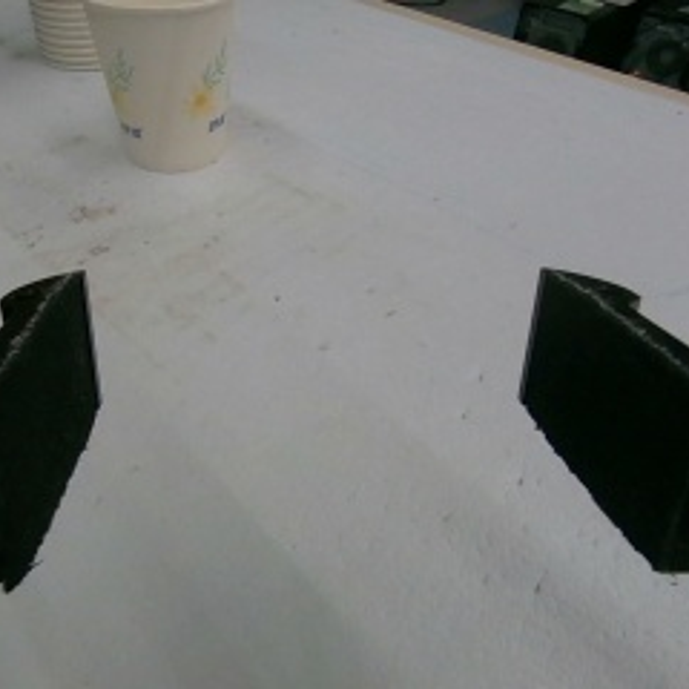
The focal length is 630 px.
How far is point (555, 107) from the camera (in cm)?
37.0
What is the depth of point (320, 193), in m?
0.303
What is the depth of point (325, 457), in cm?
19.5
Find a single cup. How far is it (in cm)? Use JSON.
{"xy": [167, 78], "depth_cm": 28.1}
